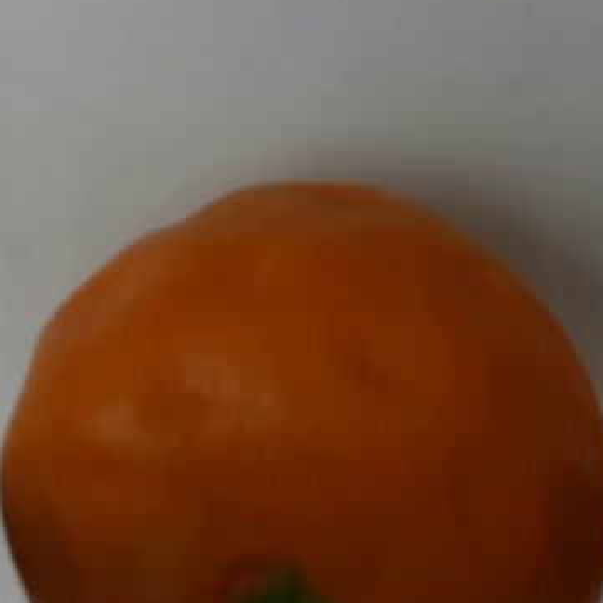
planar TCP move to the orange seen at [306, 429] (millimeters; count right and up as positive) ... (-3, +21)
